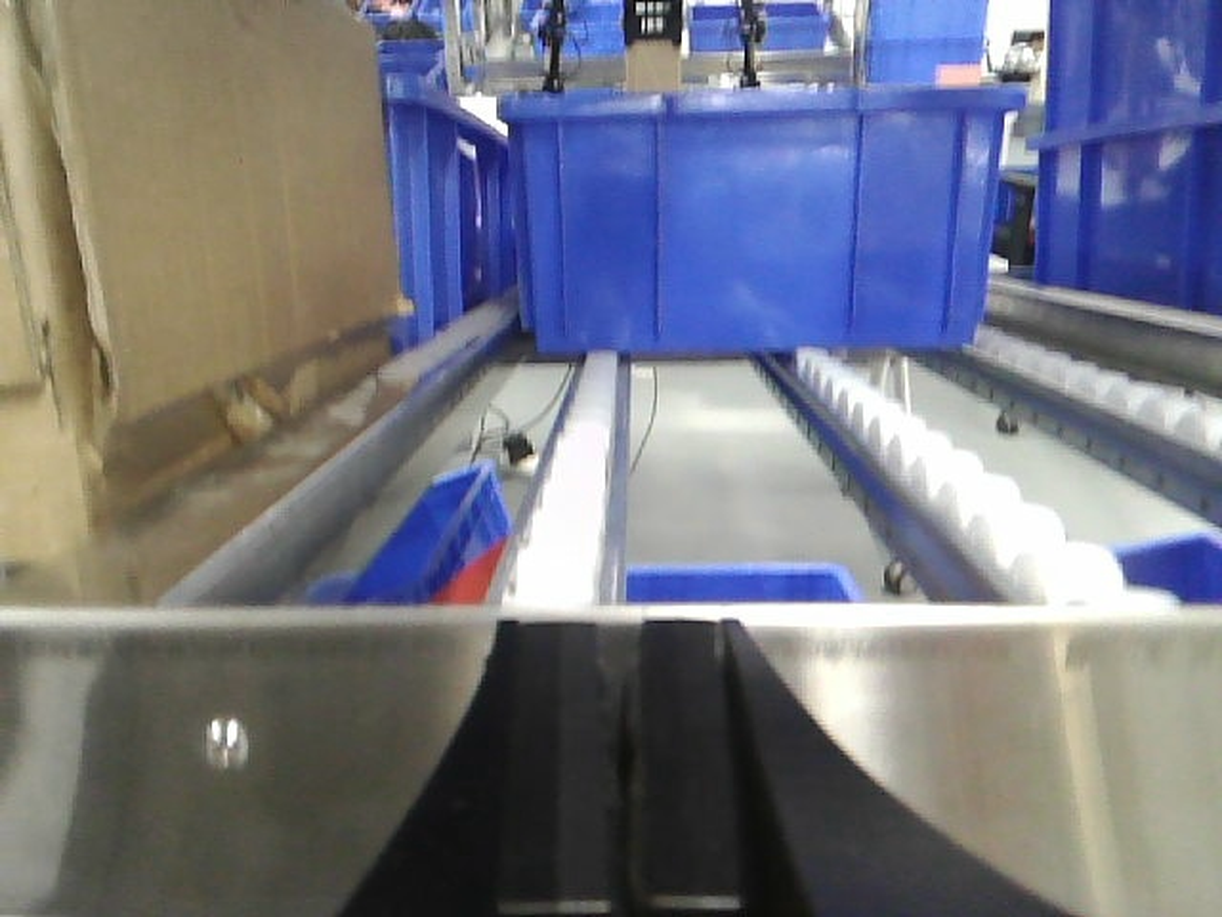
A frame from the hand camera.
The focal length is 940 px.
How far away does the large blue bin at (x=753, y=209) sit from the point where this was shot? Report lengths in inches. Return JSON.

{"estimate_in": 26.0}

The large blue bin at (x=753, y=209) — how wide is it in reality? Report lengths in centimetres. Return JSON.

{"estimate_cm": 17.7}

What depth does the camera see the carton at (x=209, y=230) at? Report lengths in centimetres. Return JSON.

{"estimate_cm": 31.8}

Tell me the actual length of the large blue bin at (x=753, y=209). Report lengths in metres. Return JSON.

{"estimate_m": 0.339}

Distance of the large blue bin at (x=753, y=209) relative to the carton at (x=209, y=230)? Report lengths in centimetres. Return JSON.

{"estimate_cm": 42.5}

